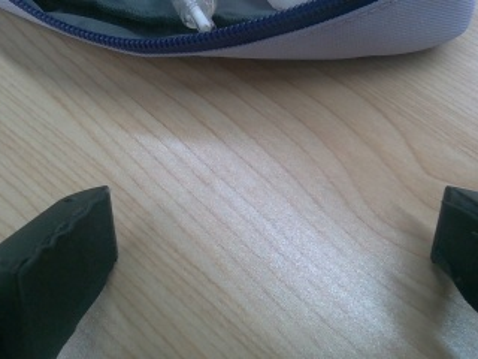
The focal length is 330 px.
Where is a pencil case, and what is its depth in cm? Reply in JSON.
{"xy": [327, 29], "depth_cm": 10.0}
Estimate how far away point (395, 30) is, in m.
0.108
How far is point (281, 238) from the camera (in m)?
0.098
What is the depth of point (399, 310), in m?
0.089
